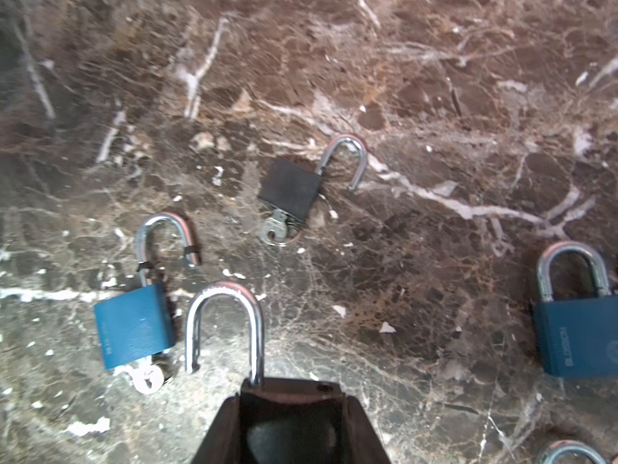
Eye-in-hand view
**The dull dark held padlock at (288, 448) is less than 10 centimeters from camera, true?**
Yep

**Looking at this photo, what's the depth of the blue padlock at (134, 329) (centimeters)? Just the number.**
16.3

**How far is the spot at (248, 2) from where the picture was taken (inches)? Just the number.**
8.0

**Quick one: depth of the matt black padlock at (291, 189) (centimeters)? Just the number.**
17.2

